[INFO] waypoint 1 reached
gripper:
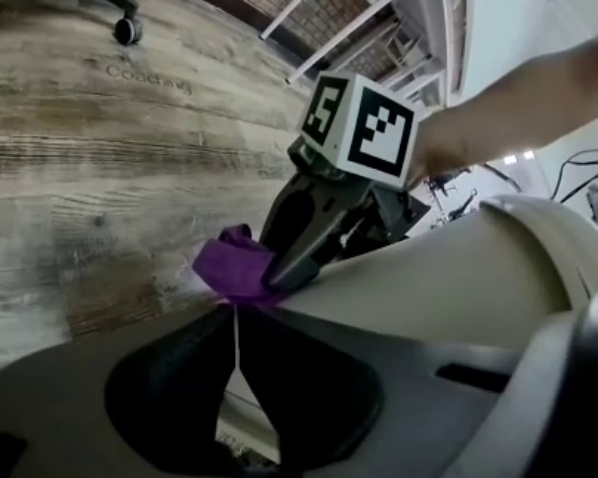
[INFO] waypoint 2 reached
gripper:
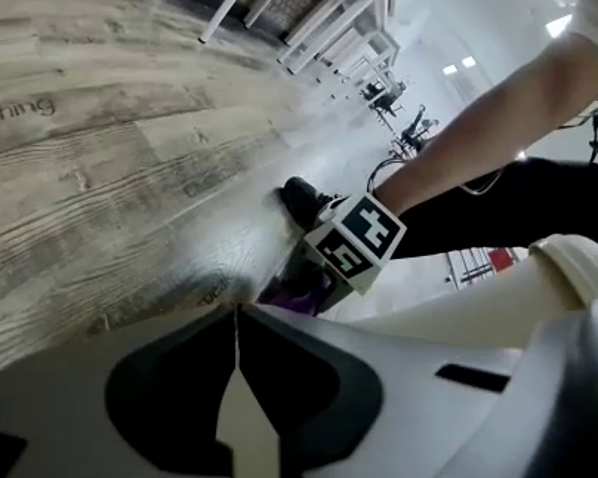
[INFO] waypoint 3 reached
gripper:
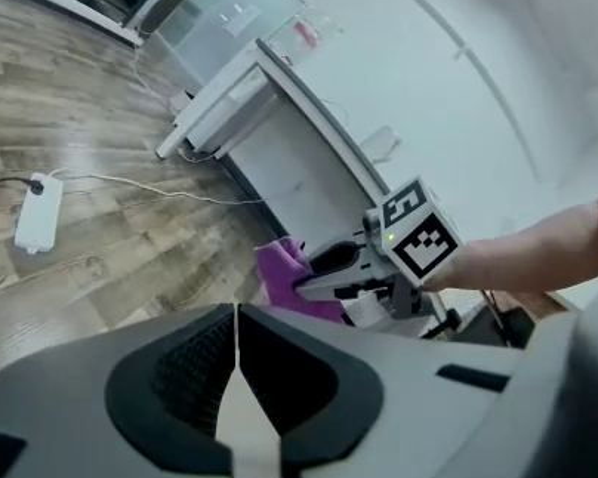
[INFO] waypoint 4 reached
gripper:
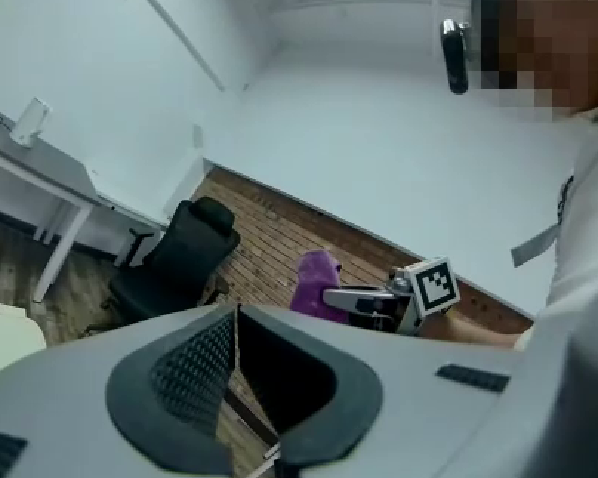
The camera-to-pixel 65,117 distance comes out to 33 inches.
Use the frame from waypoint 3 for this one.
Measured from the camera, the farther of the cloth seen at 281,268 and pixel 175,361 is the cloth seen at 281,268.
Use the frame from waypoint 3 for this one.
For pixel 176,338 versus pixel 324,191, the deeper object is pixel 324,191.
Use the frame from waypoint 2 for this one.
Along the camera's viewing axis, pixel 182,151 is 14 inches out.
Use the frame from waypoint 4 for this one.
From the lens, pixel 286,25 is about 70 inches away.
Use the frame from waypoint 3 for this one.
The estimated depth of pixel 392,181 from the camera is 62 inches.
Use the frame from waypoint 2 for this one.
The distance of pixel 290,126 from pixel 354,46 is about 105 inches.
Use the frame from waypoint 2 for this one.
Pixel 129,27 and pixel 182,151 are 18 inches apart.
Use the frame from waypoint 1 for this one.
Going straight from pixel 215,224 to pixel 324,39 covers 60 inches.
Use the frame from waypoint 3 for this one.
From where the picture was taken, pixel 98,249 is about 18 inches away.
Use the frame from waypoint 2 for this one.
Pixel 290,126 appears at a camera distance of 31 inches.
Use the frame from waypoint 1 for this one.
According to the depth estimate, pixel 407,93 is 51 inches from the camera.
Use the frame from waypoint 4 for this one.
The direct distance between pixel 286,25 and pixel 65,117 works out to 92 inches.
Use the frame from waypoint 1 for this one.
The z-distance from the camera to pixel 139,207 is 11 inches.
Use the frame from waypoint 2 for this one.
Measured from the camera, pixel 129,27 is 12 inches away.
